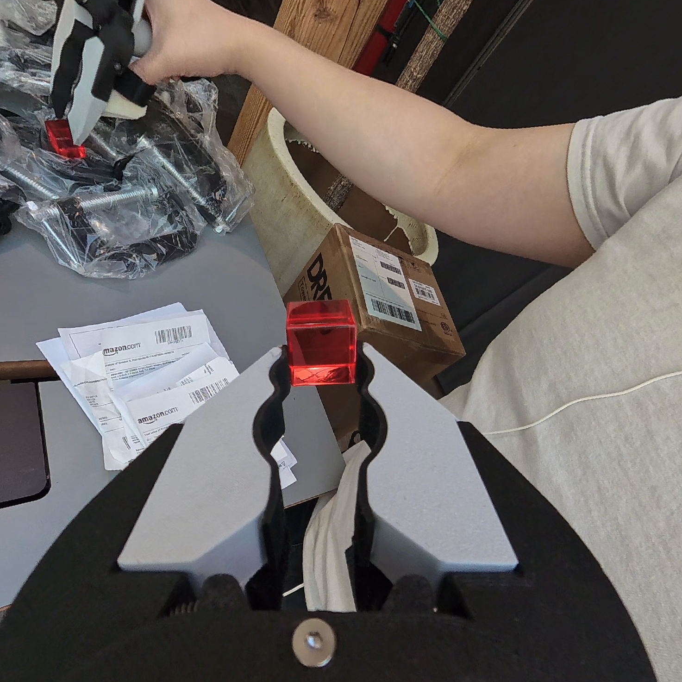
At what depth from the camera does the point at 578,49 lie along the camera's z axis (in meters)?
1.654

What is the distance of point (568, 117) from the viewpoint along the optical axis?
168.1 cm

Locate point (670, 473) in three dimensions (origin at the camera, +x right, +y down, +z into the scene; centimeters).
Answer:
(14.7, 6.2, 16.8)

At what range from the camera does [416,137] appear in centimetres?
41.0

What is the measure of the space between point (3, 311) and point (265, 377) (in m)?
0.331

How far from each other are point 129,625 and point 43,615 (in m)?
0.014

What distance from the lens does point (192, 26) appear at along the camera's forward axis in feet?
1.198

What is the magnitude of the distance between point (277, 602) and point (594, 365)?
31.4cm

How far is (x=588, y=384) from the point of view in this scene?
0.217 metres

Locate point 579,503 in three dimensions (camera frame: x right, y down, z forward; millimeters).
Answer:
(122, 86, 188)

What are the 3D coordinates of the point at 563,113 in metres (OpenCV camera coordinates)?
(0.900, -0.902, 1.693)

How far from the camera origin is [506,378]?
268mm

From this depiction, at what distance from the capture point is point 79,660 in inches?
1.78

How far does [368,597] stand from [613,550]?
0.527ft

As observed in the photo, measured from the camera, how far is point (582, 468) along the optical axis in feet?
0.640

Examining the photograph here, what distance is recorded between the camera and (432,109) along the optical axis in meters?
0.416

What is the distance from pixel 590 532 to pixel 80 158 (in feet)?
1.759
